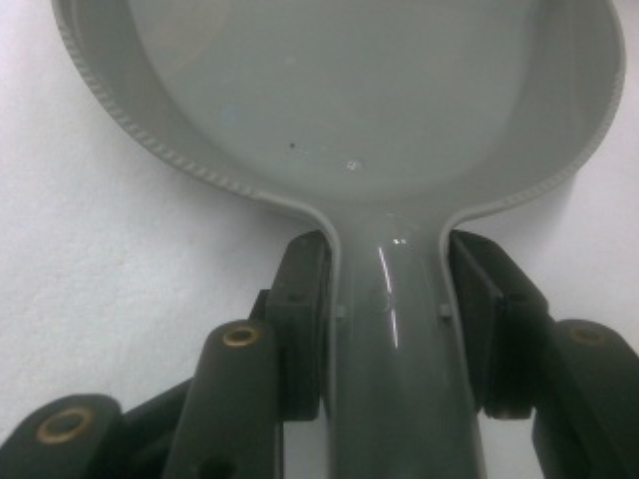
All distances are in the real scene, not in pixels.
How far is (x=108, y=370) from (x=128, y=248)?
0.034 metres

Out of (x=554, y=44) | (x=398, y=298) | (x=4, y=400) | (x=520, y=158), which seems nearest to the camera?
(x=398, y=298)

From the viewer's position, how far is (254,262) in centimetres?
13.0

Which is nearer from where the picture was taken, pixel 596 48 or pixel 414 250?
pixel 414 250

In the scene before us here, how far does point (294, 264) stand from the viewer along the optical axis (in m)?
0.087

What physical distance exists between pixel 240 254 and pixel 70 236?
4.8 cm

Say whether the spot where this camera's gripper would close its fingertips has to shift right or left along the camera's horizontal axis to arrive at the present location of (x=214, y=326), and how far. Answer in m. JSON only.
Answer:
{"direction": "left", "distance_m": 0.046}

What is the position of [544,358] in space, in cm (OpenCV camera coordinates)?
(3.5, 1.9, 6.6)

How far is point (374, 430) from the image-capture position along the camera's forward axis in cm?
7.6

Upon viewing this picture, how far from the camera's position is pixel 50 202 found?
130 millimetres

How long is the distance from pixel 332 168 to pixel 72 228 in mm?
77

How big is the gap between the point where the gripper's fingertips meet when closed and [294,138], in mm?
55

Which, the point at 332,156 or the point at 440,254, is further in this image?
the point at 332,156

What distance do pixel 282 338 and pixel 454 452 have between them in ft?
0.115

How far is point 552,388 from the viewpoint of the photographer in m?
0.061

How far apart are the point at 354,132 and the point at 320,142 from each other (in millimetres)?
13

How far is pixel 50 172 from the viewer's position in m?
0.134

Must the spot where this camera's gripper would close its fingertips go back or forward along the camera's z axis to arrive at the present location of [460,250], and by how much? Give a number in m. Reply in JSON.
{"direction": "back", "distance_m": 0.023}

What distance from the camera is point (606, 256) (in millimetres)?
142

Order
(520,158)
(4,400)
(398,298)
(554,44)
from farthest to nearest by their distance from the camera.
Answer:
(554,44) → (520,158) → (4,400) → (398,298)

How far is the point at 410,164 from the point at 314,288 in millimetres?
76

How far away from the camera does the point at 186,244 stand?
0.425 ft

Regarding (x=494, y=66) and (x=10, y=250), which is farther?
(x=494, y=66)

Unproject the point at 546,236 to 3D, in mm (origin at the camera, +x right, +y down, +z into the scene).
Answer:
(77, -1, 142)

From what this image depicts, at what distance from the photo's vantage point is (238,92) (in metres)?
0.148

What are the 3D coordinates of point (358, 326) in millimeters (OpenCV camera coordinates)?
(8, 18, 87)

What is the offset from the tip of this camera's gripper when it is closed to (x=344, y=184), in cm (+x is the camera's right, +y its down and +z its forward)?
(-0.9, -2.4, 1.9)
